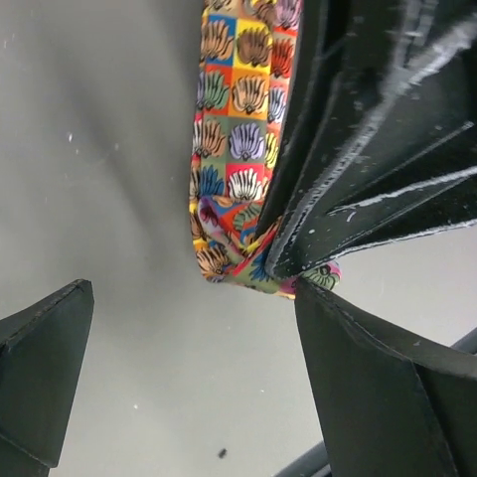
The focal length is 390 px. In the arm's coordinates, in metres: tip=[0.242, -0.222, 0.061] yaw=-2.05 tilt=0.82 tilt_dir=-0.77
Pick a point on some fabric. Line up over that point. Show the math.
Fabric: pixel (249, 35)
Going straight down, the gripper lands at: (165, 268)
Gap right in the image ≈ 0.037 m
Gap up in the image ≈ 0.111 m
Image right, in the arm's axes = (cos(yaw), sin(yaw)) = (cos(-2.05), sin(-2.05)) = (-0.461, -0.887)
Image up, in the arm's axes = (-sin(yaw), cos(yaw)) = (0.887, -0.461)
Move = gap right × image right + gap up × image up = 0.037 × (-0.461, -0.887) + 0.111 × (0.887, -0.461) = (0.081, -0.084) m
Target = tip + move = (0.242, -0.222) + (0.081, -0.084) = (0.323, -0.306) m
Length of the move = √(0.081² + (-0.084)²) = 0.117 m
Lined up already (within 0.02 m)? 0.117 ≥ 0.02, so no
